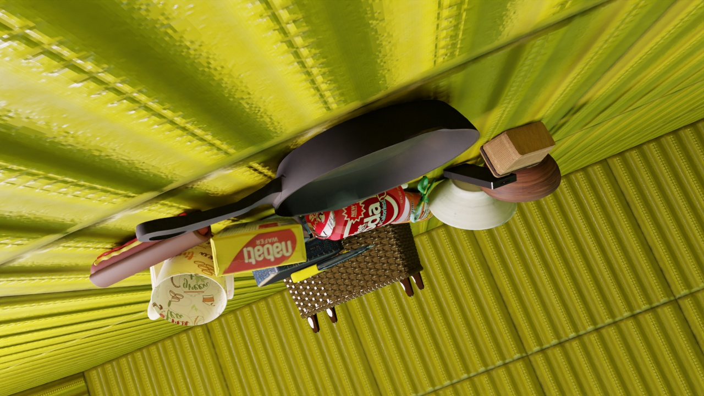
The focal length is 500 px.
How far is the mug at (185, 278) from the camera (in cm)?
60.2
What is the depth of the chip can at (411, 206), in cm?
103.9
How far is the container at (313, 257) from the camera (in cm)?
100.6
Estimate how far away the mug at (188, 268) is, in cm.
72.9
